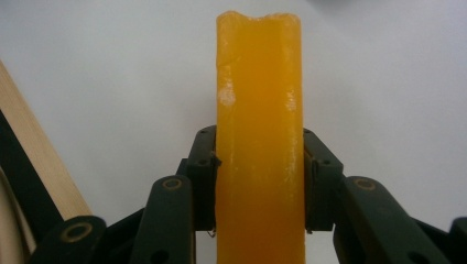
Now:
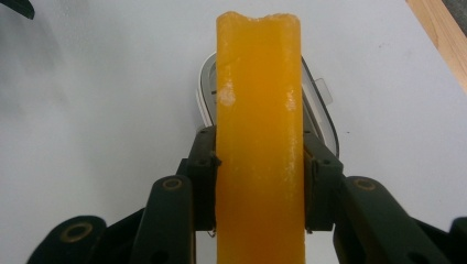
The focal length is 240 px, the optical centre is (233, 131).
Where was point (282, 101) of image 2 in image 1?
moved
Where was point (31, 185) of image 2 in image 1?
[112, 40]
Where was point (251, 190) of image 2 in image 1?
moved
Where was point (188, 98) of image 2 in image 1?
out of view
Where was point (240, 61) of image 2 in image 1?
moved
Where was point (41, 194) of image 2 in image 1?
[125, 46]
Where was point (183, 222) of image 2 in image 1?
on the gripper
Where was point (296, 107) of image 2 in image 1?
moved
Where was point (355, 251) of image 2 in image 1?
on the gripper
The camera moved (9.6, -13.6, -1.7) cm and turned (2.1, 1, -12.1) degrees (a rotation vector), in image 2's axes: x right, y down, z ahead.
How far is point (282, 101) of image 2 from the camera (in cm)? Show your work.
Same point in image 1: it moved, so can't triangulate
Depth by eye ~ 7.8 cm
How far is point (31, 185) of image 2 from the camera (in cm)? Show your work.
Same point in image 1: (112, 40)
Lens distortion: small
With the camera's turn undone = (112, 40) rotated by (-2.1, -1, 12.1) degrees = (129, 26)
Disparity in y = 26 - 185 = -159 px
Pixels from centre = 26 - 131 = -105 px
Depth = (focal length * move down - pixels from centre * move ahead) / disparity = (240 * (-13.6) - (-105) * (-1.7)) / (-159) = (-3264 - 178.5) / (-159) = -3442.5 / (-159) = 21.7 cm
